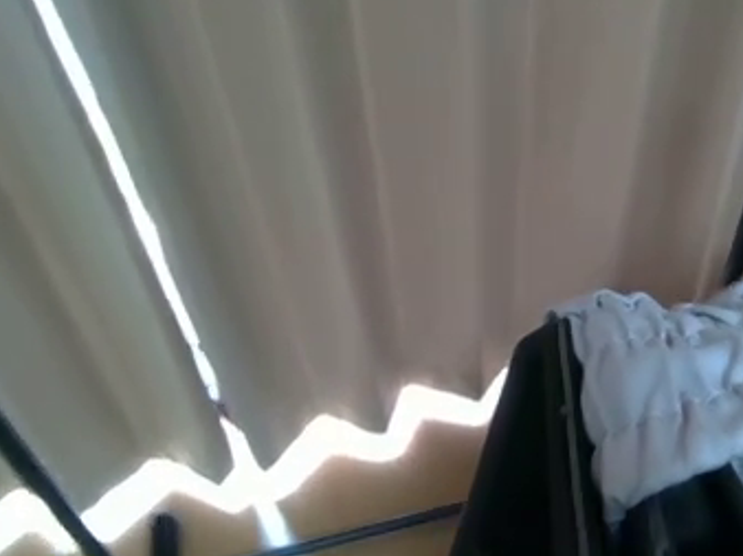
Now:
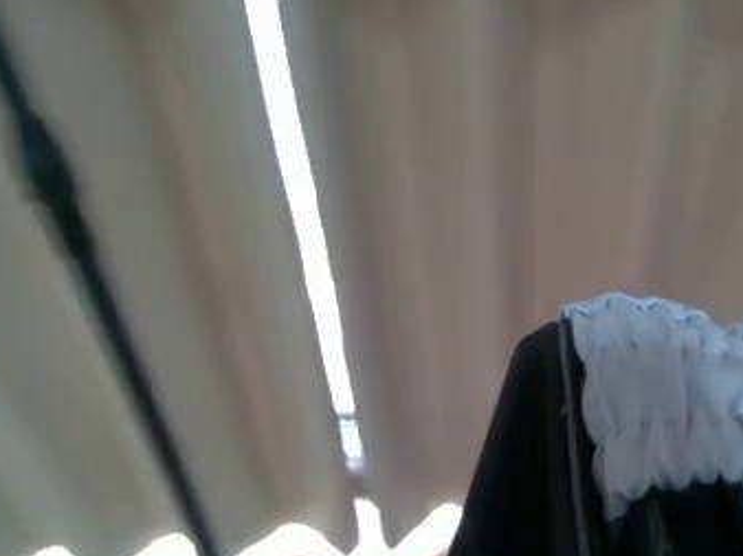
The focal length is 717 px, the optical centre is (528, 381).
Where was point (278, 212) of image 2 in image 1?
[57, 115]
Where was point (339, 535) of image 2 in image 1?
[208, 464]
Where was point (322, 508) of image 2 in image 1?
[184, 439]
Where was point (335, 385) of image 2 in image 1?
[171, 297]
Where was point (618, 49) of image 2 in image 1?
out of view
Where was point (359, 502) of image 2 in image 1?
[226, 426]
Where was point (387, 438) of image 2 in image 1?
[238, 351]
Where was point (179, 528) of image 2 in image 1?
[19, 483]
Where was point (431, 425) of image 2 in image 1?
[286, 337]
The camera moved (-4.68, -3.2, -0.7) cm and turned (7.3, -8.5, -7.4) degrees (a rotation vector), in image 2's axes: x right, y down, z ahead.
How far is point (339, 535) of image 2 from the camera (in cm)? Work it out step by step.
In image 1: (208, 464)
Lens distortion: small
Without the rotation = (208, 464) rotated by (-7.3, 8.5, 7.4) degrees = (310, 517)
Parallax in x = 310 - 339 = -29 px
Pixels from centre = 310 - 528 = -218 px
Depth = (focal length * move right - pixels from centre * move ahead) / parallax = (717 * (-4.68) - (-218) * (-0.7)) / (-29) = (-3355.56 - 152.6) / (-29) = -3508.16 / (-29) = 121.0 cm
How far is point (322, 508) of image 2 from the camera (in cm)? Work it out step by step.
In image 1: (184, 439)
Lens distortion: small
Without the rotation = (184, 439) rotated by (-7.3, 8.5, 7.4) degrees = (293, 490)
Parallax in x = 293 - 322 = -29 px
Pixels from centre = 293 - 528 = -235 px
Depth = (focal length * move right - pixels from centre * move ahead) / parallax = (717 * (-4.68) - (-235) * (-0.7)) / (-29) = (-3355.56 - 164.5) / (-29) = -3520.06 / (-29) = 121.4 cm
